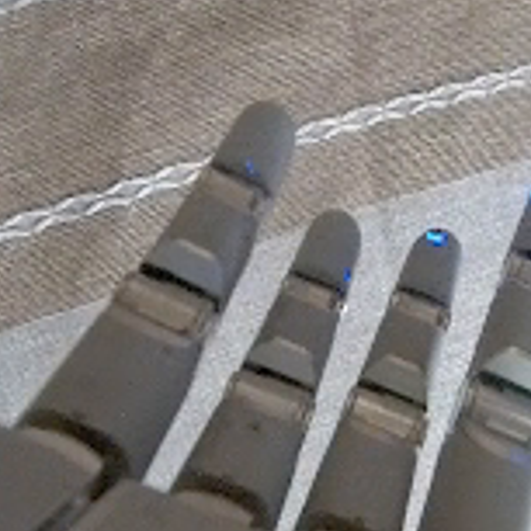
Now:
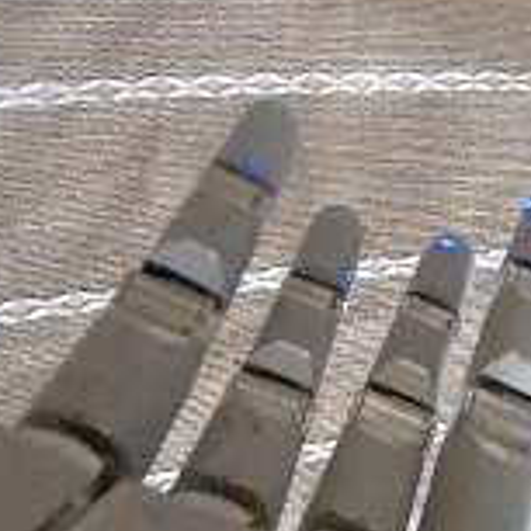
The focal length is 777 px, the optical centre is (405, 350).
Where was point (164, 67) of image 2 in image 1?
out of view
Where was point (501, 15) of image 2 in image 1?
out of view
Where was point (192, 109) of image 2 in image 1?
out of view
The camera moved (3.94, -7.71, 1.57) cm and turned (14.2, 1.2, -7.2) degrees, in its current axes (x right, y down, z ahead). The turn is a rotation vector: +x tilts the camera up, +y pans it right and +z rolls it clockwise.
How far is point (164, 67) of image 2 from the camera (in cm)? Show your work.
Match in image 1: out of view, so can't triangulate
Estimated depth ≈ 44.3 cm
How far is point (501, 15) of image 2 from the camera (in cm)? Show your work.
Match in image 1: out of view, so can't triangulate
Estimated depth ≈ 50.7 cm
